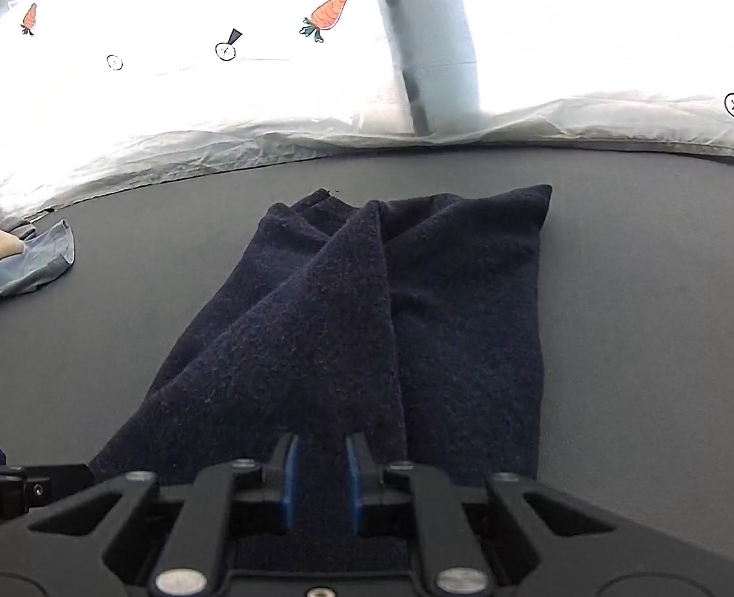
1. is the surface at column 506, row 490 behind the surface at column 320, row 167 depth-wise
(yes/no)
No
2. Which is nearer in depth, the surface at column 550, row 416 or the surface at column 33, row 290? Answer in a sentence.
I'd say the surface at column 550, row 416.
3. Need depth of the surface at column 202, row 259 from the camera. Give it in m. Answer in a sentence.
It's about 0.436 meters away.
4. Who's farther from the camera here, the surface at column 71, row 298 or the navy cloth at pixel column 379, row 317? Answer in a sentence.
That's the surface at column 71, row 298.
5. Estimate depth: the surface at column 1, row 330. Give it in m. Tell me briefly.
Close to 0.440 meters.
